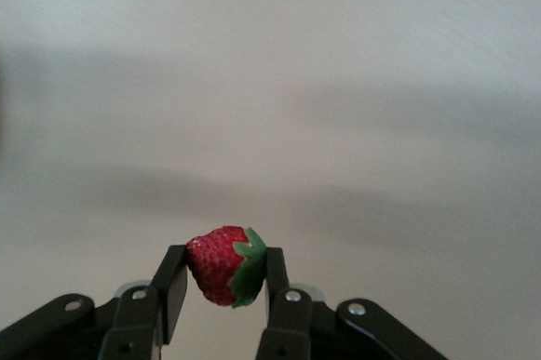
Before I do anything, I need to know how wide the strawberry is. Use mm.
roughly 32 mm
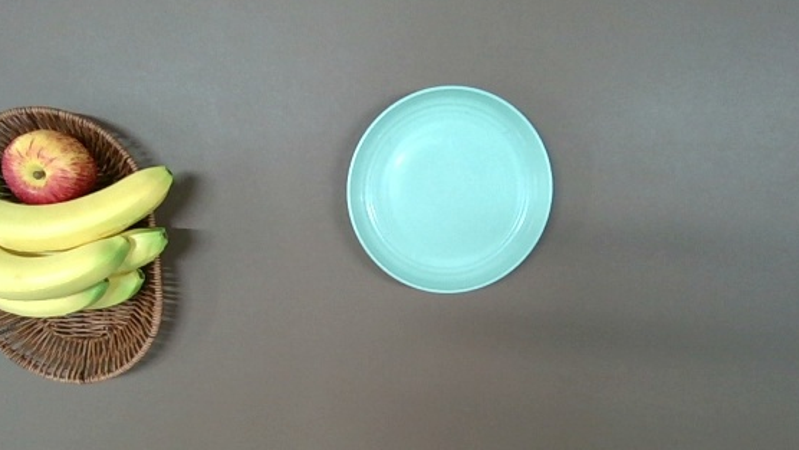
Before I do anything, I need to know how wide the plate is. Use mm.
roughly 200 mm
